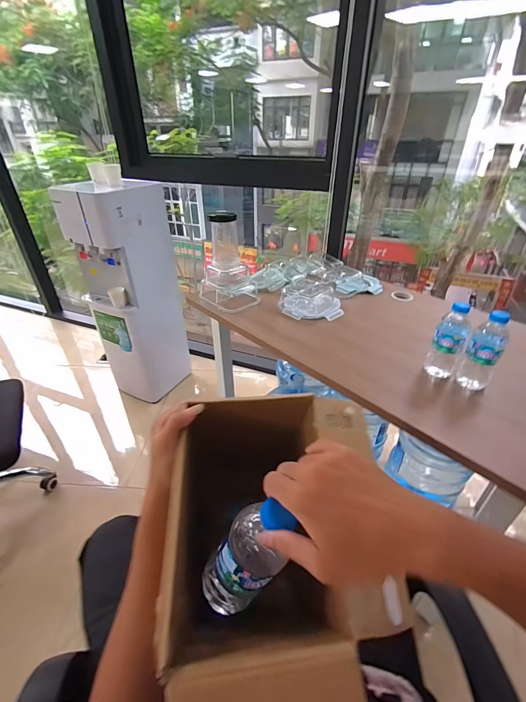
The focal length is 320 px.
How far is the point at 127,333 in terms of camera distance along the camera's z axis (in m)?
1.450

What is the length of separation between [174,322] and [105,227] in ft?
1.947

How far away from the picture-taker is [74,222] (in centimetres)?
124.7

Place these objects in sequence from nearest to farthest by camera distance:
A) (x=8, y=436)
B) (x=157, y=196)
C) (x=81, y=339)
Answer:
1. (x=8, y=436)
2. (x=157, y=196)
3. (x=81, y=339)

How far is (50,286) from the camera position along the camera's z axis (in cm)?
224.0

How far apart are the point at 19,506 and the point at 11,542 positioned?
11.3 cm

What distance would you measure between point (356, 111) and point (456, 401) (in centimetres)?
100.3

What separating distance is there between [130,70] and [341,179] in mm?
983

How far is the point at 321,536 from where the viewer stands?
0.234 meters

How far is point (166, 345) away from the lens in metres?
1.666

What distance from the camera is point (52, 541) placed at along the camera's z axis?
111.5 cm

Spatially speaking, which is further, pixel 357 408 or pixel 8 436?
pixel 8 436

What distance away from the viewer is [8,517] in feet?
3.633

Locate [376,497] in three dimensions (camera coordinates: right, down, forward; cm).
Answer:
(8.2, 10.6, 23.3)

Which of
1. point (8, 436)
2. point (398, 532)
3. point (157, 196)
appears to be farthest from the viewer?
point (157, 196)

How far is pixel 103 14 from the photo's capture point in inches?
46.71

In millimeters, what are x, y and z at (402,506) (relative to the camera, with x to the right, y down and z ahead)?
(98, 110, 227)

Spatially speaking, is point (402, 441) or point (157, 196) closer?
point (402, 441)

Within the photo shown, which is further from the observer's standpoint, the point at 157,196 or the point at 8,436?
the point at 157,196

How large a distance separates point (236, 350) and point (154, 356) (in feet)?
1.917

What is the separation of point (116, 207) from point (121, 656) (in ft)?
4.122

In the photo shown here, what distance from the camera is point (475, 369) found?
68.6cm

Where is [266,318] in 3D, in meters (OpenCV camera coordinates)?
(0.010, -0.096, 0.951)
